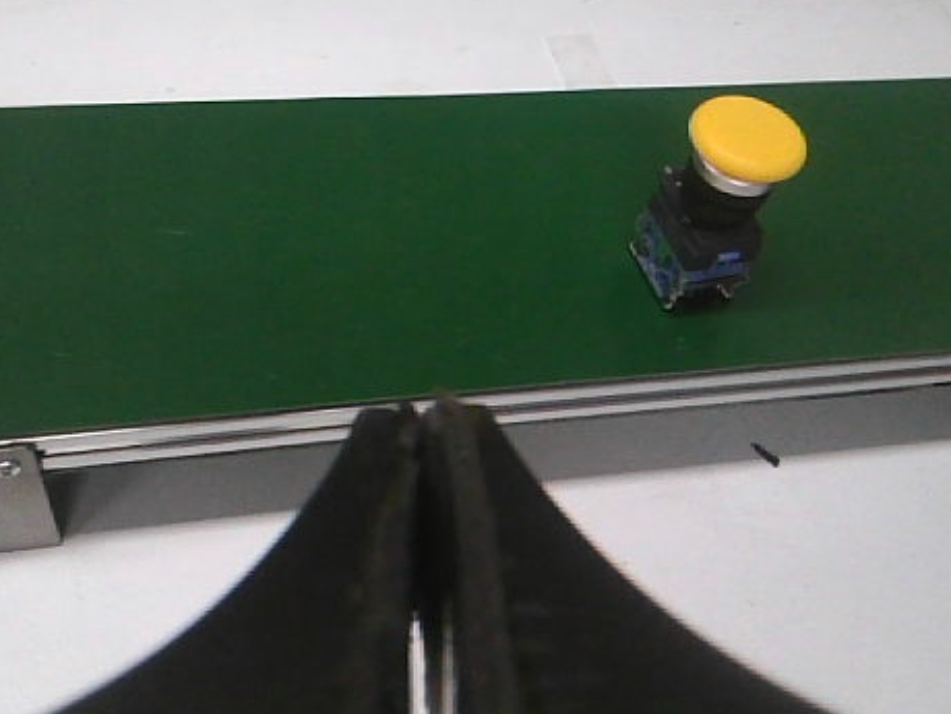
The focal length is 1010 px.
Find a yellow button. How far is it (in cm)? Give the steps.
Pixel: (743, 135)
Endpoints: (691, 139), (805, 139)
Apparent size = 805 - 691 = 114 px
True size ≈ 3.5 cm
Distance from the camera = focal length * true size / apparent size = 1010 * 3.5 / 114 = 31.0 cm
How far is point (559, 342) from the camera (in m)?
0.358
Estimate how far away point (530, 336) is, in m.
0.358
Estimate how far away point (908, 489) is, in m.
0.415
